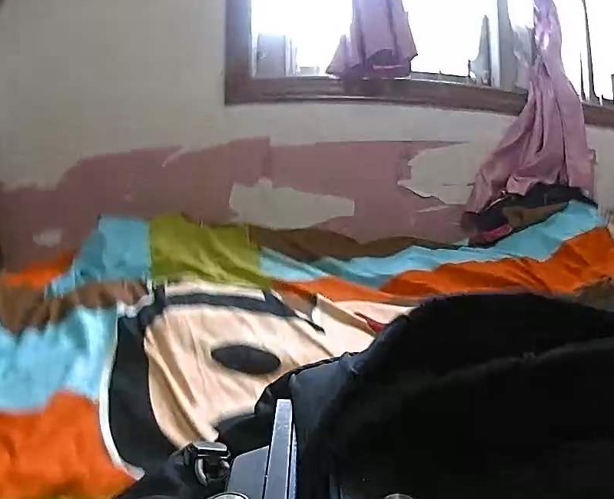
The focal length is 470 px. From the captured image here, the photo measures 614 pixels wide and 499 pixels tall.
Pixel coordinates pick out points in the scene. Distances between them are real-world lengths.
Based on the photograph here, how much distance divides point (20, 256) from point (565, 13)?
2.178 metres

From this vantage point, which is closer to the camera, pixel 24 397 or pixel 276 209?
pixel 24 397

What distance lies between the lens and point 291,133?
1408 millimetres

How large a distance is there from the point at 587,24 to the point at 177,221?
1.642 m

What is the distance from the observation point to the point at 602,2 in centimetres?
140.4

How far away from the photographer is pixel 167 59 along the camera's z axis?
134.7cm

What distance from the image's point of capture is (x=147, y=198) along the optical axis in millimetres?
1429

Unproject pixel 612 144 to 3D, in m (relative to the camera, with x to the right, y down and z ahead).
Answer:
(1.089, -0.396, 1.395)

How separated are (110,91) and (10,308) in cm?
85.9

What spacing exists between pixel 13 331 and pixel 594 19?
2.075 metres

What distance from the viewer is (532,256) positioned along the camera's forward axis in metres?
1.170

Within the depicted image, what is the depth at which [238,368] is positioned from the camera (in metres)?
0.689

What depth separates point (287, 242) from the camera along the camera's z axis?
4.160ft

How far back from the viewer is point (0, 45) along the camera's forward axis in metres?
1.293

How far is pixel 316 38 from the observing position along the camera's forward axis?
139.4 cm

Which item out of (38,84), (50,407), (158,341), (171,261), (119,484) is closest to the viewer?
(119,484)

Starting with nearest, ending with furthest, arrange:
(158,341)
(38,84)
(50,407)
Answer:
1. (50,407)
2. (158,341)
3. (38,84)

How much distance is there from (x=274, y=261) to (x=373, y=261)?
253 mm

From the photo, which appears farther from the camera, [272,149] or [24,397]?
[272,149]

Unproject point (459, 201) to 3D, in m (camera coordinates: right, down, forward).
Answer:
(0.490, -0.158, 1.452)

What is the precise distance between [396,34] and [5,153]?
1.342 meters

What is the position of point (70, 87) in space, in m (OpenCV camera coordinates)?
(-0.774, -0.549, 1.345)

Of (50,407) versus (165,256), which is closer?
(50,407)
